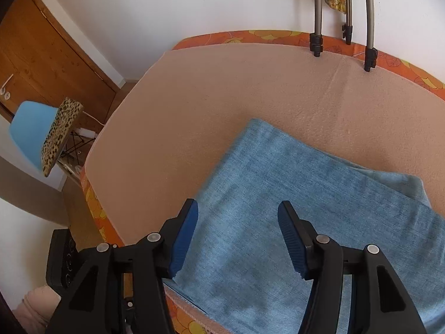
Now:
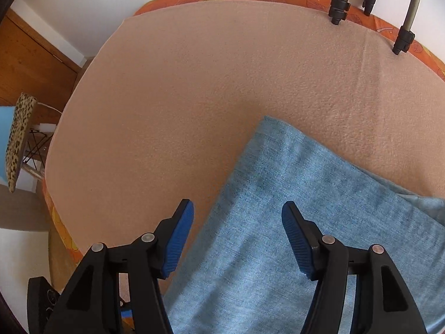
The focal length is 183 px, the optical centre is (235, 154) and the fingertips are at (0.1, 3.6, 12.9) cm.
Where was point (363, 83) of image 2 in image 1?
[329, 95]
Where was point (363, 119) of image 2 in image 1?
[323, 119]
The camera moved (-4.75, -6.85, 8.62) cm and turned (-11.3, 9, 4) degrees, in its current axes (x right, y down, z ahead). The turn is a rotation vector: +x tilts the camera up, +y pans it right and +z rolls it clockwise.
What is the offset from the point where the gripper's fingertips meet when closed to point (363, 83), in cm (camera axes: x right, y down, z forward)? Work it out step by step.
Match in image 1: (329, 95)
Lens distortion: too large to triangulate
Depth ≈ 16.0 cm
Right of the camera ≈ 14.8 cm
Down from the camera ≈ -8.1 cm
Offset = (right, down, depth) − fingertips = (14.8, -8.1, 16.0) − (0.1, 3.6, 12.9) = (14.7, -11.7, 3.1) cm
Between the fingers? no
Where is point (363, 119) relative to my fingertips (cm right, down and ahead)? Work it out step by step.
Match in image 1: (323, 119)
Lens distortion: too large to triangulate
Depth ≈ 15.2 cm
Right of the camera ≈ 13.2 cm
Down from the camera ≈ -3.6 cm
Offset = (right, down, depth) − fingertips = (13.2, -3.6, 15.2) − (0.1, 3.6, 12.9) = (13.1, -7.2, 2.3) cm
Between the fingers? no
